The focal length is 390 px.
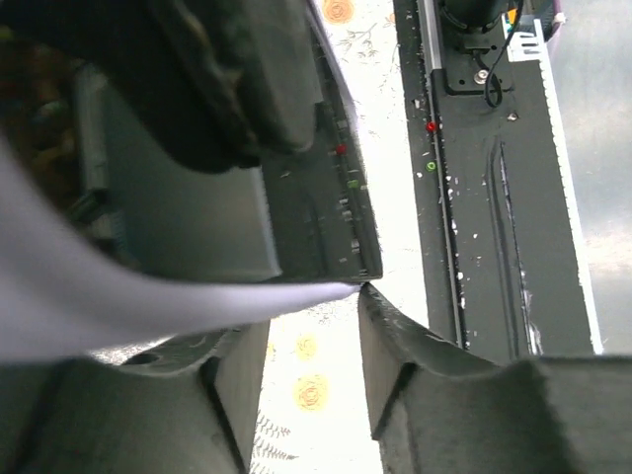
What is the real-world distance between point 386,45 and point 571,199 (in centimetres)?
25.4

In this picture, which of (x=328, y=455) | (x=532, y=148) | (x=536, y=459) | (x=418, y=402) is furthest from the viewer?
(x=532, y=148)

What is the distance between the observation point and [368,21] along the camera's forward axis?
428 mm

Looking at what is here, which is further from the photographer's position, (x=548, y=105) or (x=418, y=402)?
(x=548, y=105)

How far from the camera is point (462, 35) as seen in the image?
0.415 metres

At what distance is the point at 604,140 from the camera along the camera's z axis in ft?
1.322

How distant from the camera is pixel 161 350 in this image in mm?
81

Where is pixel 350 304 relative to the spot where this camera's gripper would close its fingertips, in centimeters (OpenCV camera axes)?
(3.3, 4.2, 21.8)

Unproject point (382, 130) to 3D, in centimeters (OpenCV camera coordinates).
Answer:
(6.8, -11.5, 40.2)

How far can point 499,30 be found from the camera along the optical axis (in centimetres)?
41.8

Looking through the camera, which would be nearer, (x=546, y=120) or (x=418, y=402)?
(x=418, y=402)

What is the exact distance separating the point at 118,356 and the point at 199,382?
33.2 cm

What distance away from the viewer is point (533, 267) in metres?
0.375

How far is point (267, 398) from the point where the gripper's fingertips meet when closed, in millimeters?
240

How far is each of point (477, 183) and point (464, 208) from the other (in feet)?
0.102

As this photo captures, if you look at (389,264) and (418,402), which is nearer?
(418,402)

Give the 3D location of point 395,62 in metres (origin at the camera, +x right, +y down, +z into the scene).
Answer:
(0.085, -0.194, 0.418)

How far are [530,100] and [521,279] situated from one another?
0.194 m

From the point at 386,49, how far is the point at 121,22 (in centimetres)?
43.4

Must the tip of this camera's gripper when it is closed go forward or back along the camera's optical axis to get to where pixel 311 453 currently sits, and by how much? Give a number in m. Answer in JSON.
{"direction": "forward", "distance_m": 0.192}

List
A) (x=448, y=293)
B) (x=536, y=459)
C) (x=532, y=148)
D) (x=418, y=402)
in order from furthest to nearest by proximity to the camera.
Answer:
(x=532, y=148), (x=448, y=293), (x=418, y=402), (x=536, y=459)

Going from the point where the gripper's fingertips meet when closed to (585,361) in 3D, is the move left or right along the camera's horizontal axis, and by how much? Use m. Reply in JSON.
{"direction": "right", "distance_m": 0.026}

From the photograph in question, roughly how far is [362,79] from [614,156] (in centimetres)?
27.7

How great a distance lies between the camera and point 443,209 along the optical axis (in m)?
0.391

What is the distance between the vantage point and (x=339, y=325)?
1.192 ft

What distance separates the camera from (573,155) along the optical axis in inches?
15.72

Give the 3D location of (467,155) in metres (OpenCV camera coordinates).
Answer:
(0.155, -0.088, 0.396)
